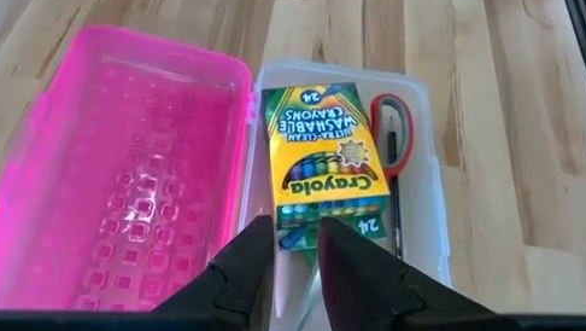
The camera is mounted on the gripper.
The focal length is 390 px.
| point (x=180, y=230) z-depth | 264 millimetres |
| camera-to-point (x=529, y=295) distance | 283 millimetres |
| camera-nearest of point (x=330, y=138) and point (x=519, y=172) | Point (x=330, y=138) |
| distance from camera to point (x=308, y=214) | 249 millimetres |
